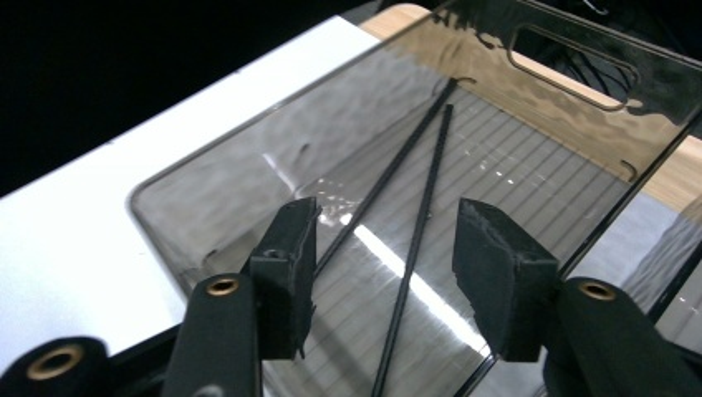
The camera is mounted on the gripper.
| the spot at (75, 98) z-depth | 32.8 centimeters |
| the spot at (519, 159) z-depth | 25.1 centimeters |
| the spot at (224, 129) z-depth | 29.8 centimeters |
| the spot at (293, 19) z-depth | 41.7 centimeters |
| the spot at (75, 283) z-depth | 23.2 centimeters |
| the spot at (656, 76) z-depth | 19.8 centimeters |
